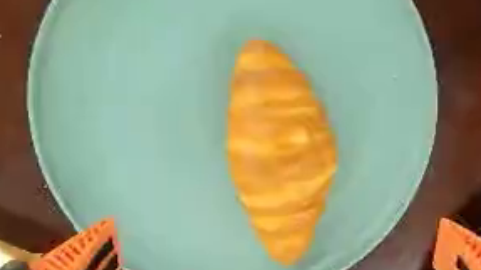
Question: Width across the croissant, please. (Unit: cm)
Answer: 6.6

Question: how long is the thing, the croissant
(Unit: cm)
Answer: 13.4

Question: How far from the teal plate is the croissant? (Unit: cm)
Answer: 12.5

